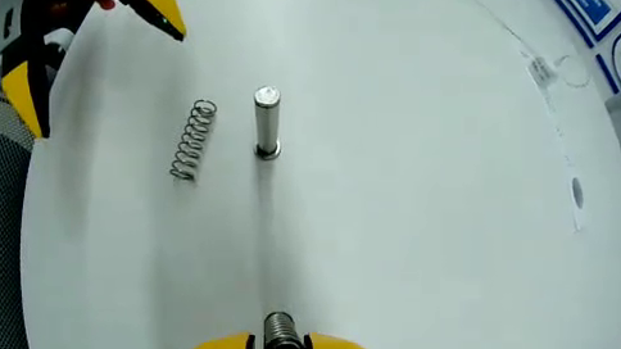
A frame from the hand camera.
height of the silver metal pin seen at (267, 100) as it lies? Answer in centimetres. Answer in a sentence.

It stands 6 centimetres high.

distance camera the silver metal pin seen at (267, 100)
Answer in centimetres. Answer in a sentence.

The camera is 11 centimetres from the silver metal pin seen at (267, 100).

